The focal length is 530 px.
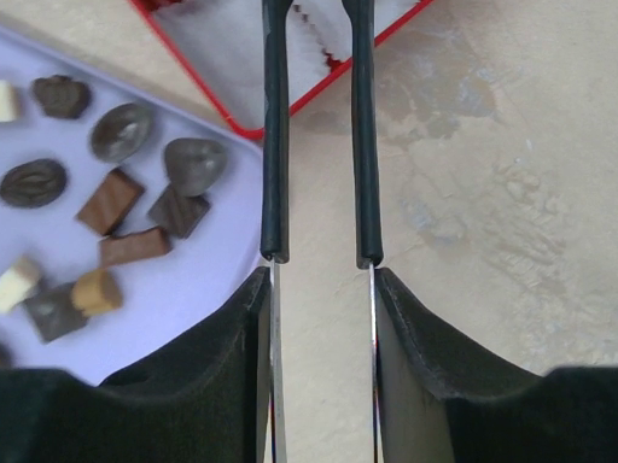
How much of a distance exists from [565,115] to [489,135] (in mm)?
51

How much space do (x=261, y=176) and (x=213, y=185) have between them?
1.09 inches

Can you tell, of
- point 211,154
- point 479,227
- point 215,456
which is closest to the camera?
point 215,456

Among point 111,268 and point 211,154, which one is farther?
point 111,268

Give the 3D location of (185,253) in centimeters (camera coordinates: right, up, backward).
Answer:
(-7.1, -1.3, -30.8)

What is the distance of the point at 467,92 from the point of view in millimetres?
309

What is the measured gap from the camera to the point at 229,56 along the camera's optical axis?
0.951 ft

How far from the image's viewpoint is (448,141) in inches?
12.33

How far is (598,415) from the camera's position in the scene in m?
0.03

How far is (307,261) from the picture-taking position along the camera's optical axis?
1.043 ft

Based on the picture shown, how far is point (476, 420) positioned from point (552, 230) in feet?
1.04

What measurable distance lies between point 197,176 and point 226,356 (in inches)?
8.24

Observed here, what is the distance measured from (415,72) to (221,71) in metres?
0.11

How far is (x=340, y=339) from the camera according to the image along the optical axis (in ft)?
1.08

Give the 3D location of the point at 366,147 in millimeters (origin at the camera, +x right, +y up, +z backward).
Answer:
(15, 21, -133)

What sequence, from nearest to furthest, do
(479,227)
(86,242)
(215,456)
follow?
(215,456) < (86,242) < (479,227)

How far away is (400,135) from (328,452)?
207 millimetres

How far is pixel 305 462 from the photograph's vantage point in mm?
341

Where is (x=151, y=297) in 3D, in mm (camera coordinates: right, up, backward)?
(-92, -38, -310)

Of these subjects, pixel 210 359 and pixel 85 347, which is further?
pixel 85 347

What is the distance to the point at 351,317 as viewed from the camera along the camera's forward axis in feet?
1.07

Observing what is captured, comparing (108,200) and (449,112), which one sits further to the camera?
(449,112)

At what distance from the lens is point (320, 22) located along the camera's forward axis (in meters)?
0.28
